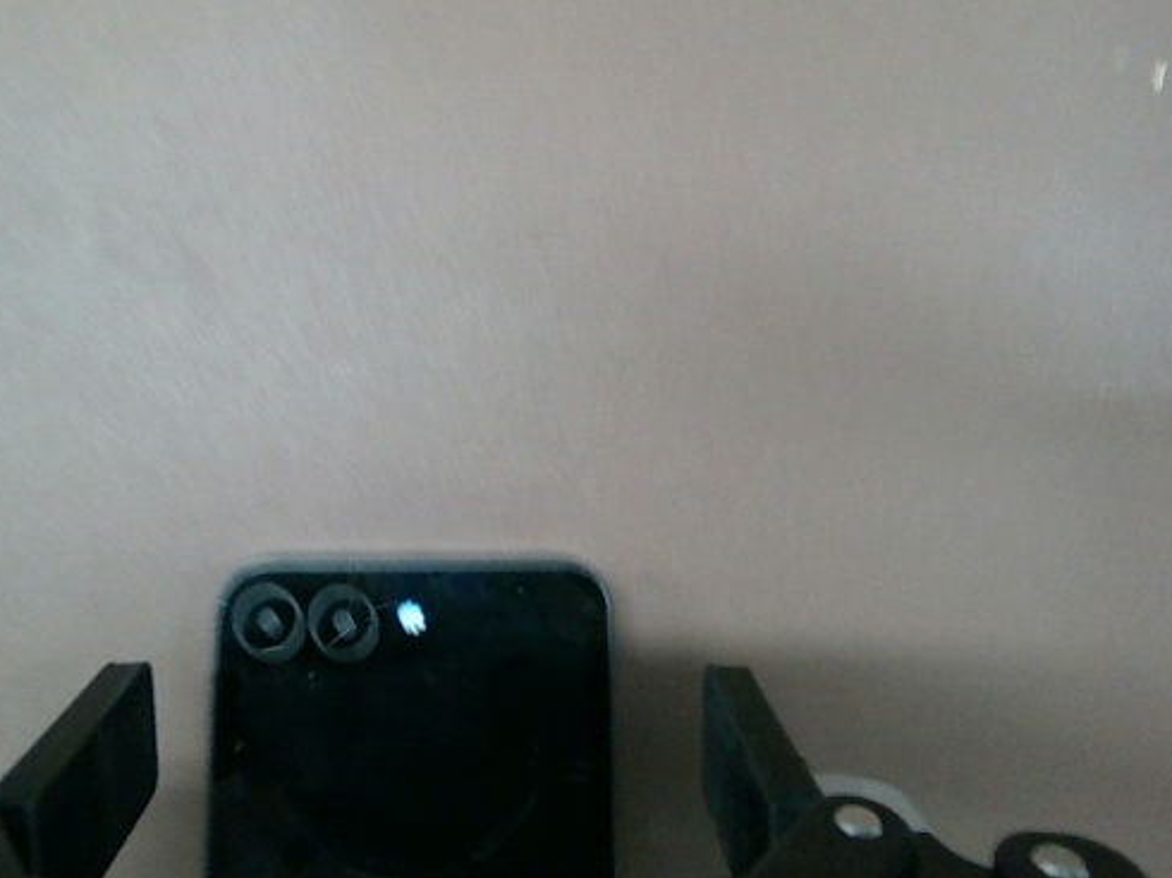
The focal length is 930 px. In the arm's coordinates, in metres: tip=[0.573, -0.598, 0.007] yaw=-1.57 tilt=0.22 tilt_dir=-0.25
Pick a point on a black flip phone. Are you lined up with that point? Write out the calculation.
Black flip phone: pixel (412, 733)
Where the gripper would land: (430, 677)
Offset right in the image ≈ -0.003 m
Offset up in the image ≈ -0.009 m
Image right, in the arm's axes = (cos(yaw), sin(yaw)) = (cos(-1.57), sin(-1.57)) = (0.001, -1.000)
Image up, in the arm's axes = (-sin(yaw), cos(yaw)) = (1.000, 0.001)
Move = offset right · image right + offset up · image up = -0.003 · (0.001, -1.000) + (-0.009) · (1.000, 0.001) = (-0.009, 0.003) m
New position = tip + move = (0.573, -0.598) + (-0.009, 0.003) = (0.564, -0.595) m
Length of the move = √((-0.009)² + 0.003²) = 0.009 m
Lined up (within 0.02 m)? 0.009 < 0.02, so yes
